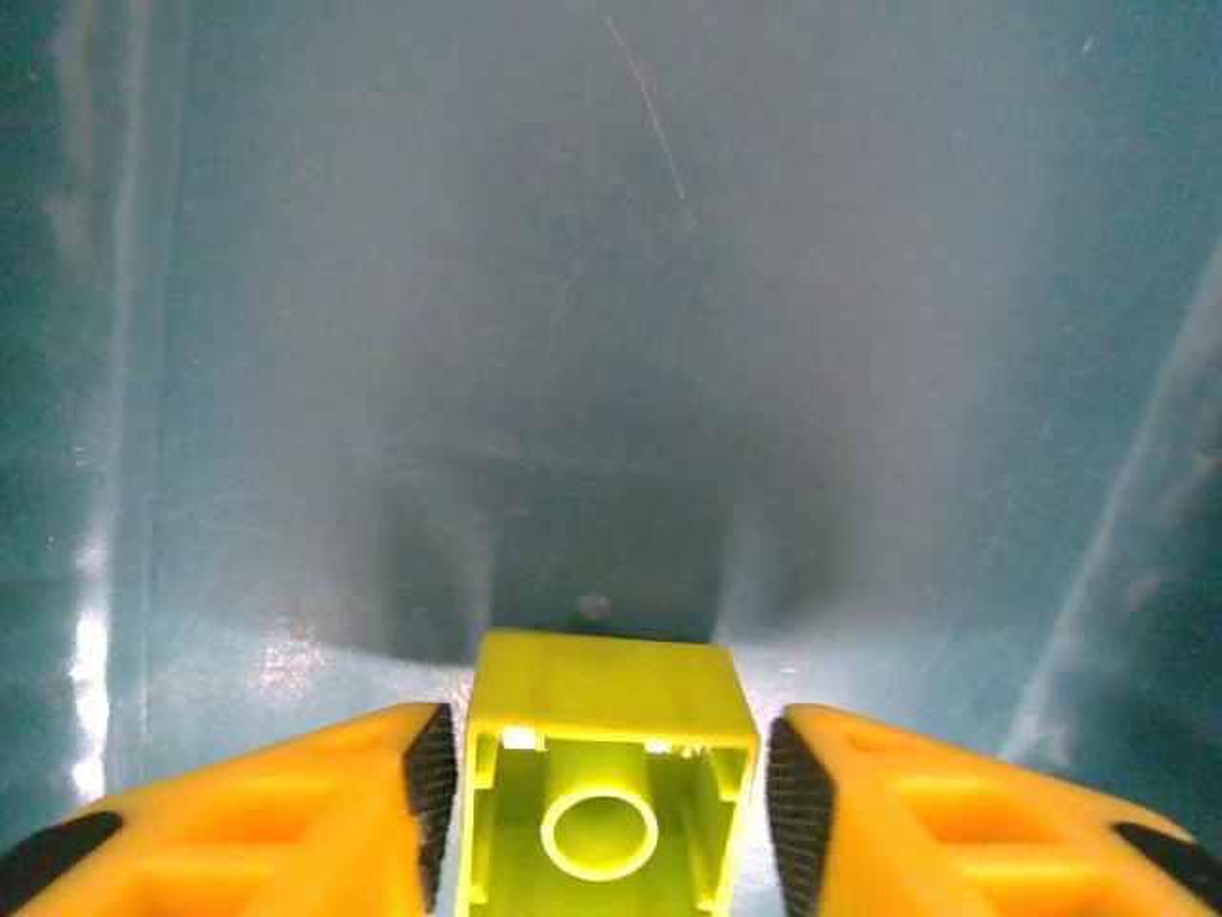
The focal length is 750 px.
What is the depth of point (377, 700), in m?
0.105
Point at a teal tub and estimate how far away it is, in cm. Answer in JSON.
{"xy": [575, 287], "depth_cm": 8.8}
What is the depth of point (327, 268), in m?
0.087
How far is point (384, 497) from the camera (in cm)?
9.6
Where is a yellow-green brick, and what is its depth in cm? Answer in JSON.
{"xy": [606, 703], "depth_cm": 8.4}
